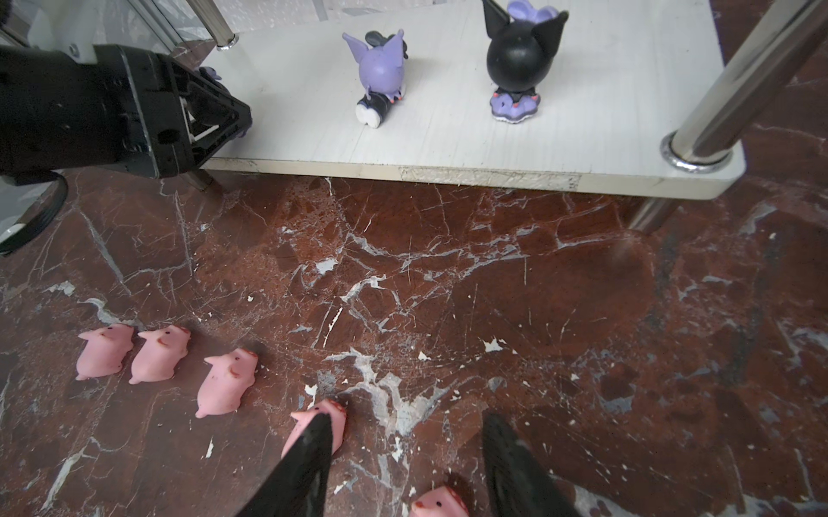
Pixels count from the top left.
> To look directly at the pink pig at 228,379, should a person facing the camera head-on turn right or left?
right
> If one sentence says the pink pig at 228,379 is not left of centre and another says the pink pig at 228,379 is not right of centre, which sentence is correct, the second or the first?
the second
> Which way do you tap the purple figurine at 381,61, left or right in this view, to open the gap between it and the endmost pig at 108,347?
right
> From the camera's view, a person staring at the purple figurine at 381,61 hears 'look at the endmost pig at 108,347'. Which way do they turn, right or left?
left
